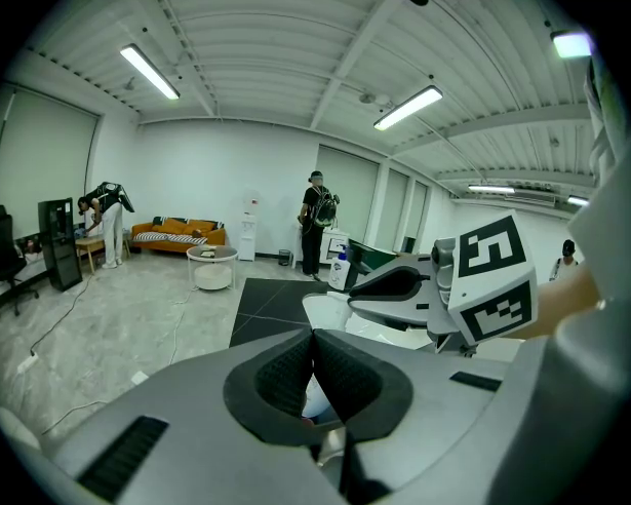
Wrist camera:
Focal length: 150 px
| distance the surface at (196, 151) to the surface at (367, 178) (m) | 3.87 |
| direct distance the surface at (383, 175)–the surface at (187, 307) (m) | 4.51 |
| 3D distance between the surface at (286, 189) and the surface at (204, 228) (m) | 1.78 |
